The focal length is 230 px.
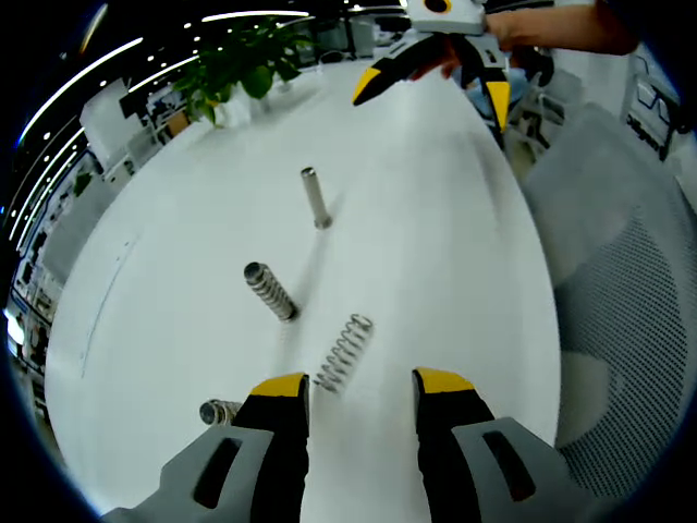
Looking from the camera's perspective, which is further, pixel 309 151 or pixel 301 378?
pixel 309 151

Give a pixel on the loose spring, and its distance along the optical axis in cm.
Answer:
[343,352], 14.3 cm

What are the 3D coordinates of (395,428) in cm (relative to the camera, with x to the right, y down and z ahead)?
(2.3, 9.7, 11.1)

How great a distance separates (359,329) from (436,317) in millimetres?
53

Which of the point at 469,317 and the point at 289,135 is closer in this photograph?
the point at 469,317

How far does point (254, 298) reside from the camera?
17.3 cm

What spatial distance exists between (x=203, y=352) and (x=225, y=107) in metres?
0.593

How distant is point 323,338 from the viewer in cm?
15.0

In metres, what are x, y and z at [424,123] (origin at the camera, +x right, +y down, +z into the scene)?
(0.113, -0.242, 0.328)

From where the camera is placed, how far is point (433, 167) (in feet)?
0.810

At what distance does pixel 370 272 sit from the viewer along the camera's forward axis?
175 mm

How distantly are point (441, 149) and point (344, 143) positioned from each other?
0.138 meters

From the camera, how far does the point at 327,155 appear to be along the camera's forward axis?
0.287 m

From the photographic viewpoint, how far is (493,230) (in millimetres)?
185

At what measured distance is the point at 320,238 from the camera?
20.1cm

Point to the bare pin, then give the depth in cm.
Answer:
[315,197], 18.1 cm

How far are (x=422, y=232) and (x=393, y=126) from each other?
237 millimetres

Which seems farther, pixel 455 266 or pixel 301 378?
pixel 455 266

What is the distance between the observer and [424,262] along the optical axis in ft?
0.575
